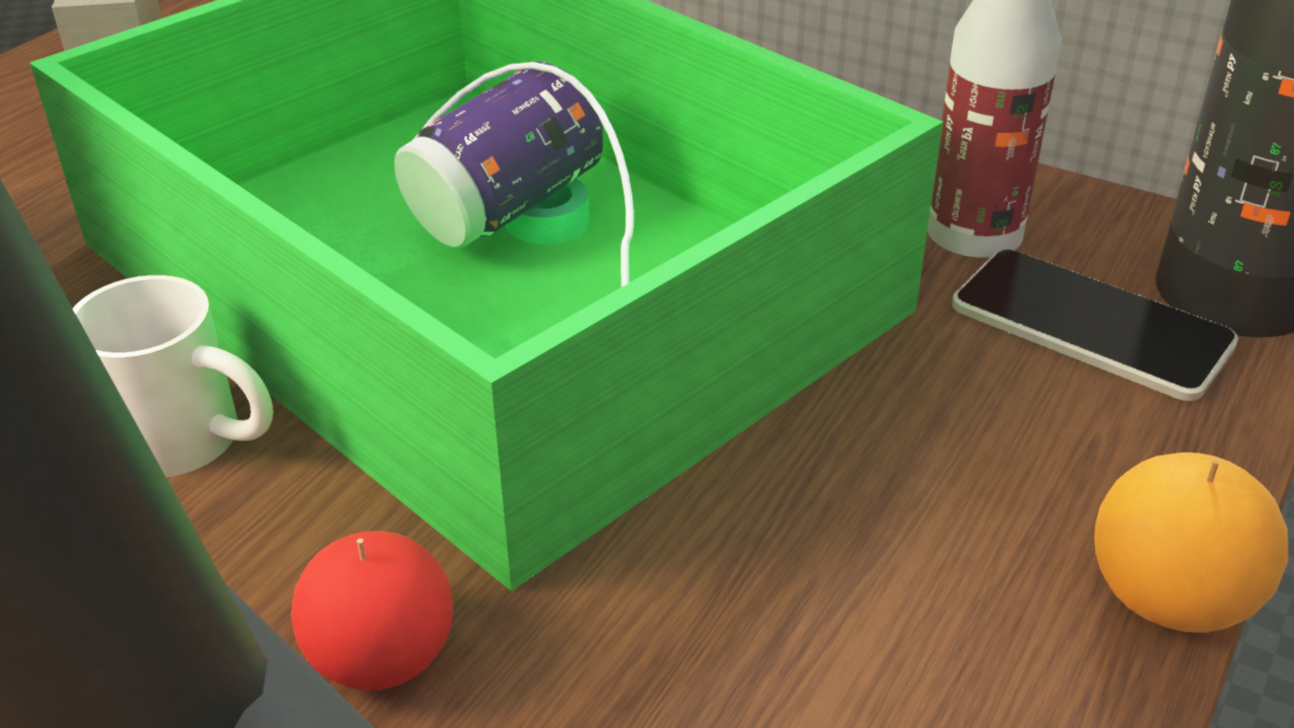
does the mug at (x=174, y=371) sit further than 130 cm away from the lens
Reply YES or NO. NO
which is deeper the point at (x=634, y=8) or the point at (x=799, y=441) the point at (x=634, y=8)
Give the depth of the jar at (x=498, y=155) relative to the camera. around 76.6 cm
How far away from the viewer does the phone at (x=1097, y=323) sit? around 75.6 cm
